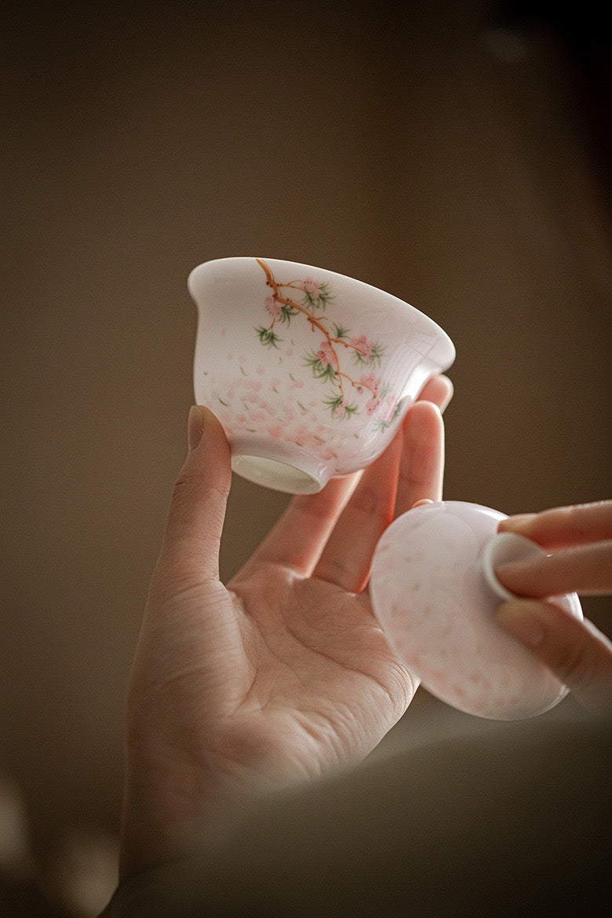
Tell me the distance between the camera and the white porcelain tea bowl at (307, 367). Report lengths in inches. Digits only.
13.0
